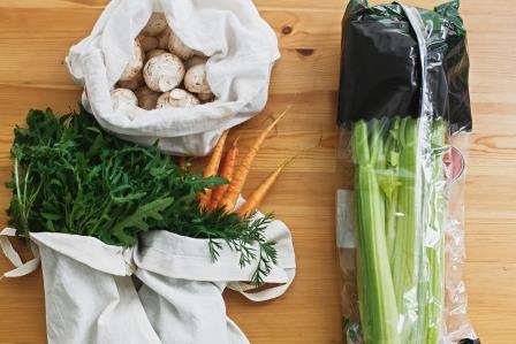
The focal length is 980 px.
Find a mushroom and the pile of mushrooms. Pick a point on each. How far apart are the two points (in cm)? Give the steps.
Mushroom: pixel (164, 73), depth ≈ 110.3 cm
Pile of mushrooms: pixel (162, 71), depth ≈ 110.3 cm
Difference in the image plane ≈ 0.2 cm
Depth difference = 110.3 − 110.3 = 0.0 cm
Distance = √(difference in the image plane² + depth difference²) = √(0.2² + 0.0²) = 0.2 cm
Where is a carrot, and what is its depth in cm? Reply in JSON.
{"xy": [245, 168], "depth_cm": 112.6}
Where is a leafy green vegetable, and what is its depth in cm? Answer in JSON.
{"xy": [118, 190], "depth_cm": 104.2}
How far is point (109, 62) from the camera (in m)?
1.10
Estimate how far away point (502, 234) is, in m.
1.14
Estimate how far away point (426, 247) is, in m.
1.08
